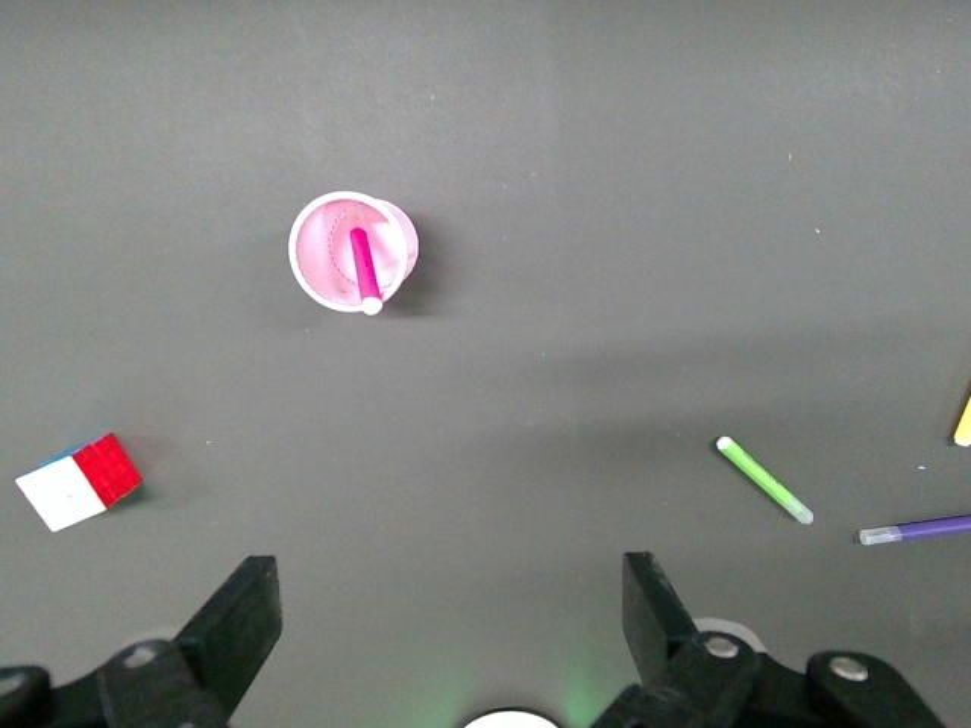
fingertip aim correction toward the pink marker seen at (372,304) = Left 3.1 inches and up 3.4 inches.
fingertip-to-pink cup seen at (322,254) distance = 15.9 inches.
approach-axis distance from the jaw tips to the pink marker seen at (372,304) = 11.2 inches.
